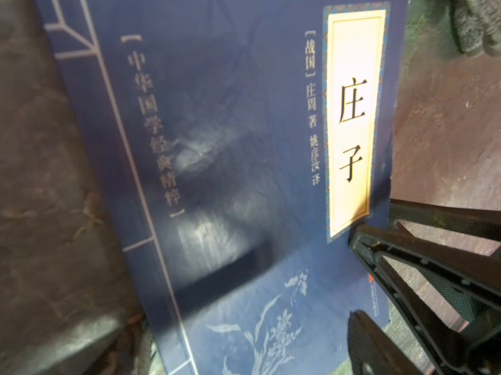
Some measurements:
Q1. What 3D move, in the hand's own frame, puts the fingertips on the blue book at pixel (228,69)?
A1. Roughly 0.7 centimeters to the left, 7.8 centimeters up and 2.6 centimeters forward.

